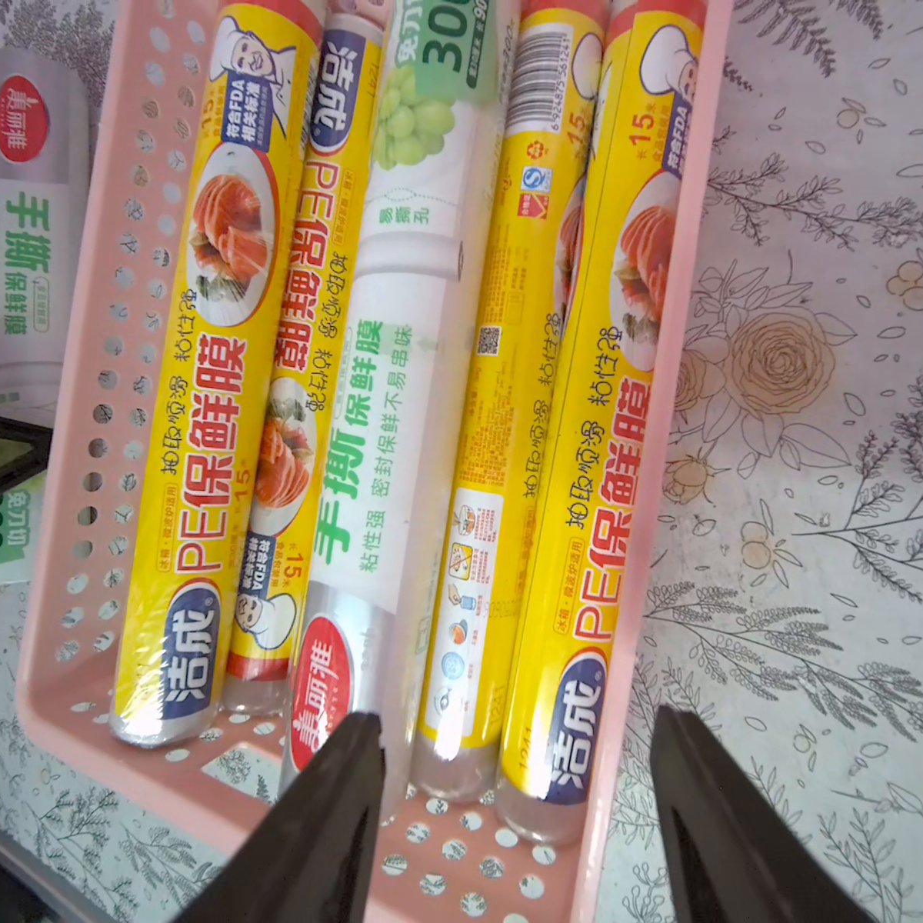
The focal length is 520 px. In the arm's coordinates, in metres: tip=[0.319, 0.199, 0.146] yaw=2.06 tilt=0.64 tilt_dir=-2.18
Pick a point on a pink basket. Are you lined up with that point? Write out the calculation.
Pink basket: at (457, 870)
Spot straight below the gripper: (603, 630)
Offset right in the picture ≈ -0.047 m
Offset up in the picture ≈ -0.076 m
Picture right, in the arm's axes = (cos(yaw), sin(yaw)) = (cos(2.06), sin(2.06)) = (-0.470, 0.883)
Picture up, in the arm's axes = (-sin(yaw), cos(yaw)) = (-0.883, -0.470)
Move = offset right * picture right + offset up * picture up = -0.047 * (-0.470, 0.883) + (-0.076) * (-0.883, -0.470) = (0.089, -0.006) m
New position = tip + move = (0.319, 0.199) + (0.089, -0.006) = (0.408, 0.193) m
Length of the move = sqrt(0.089^2 + (-0.006)^2) = 0.089 m
Lined up (within 0.02 m)? 0.089 >= 0.02, so no
